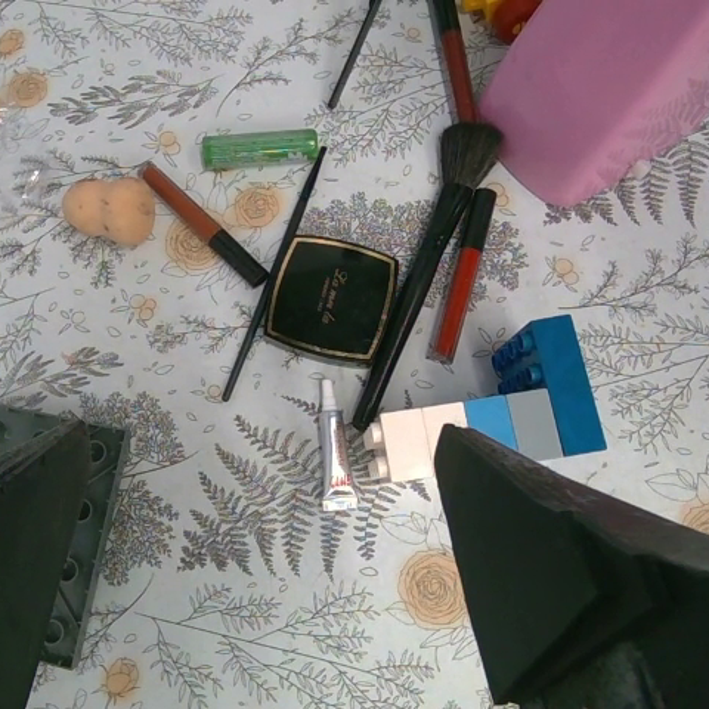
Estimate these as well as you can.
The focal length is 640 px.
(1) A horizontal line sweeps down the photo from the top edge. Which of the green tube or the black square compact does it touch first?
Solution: the green tube
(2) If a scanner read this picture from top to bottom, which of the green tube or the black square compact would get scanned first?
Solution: the green tube
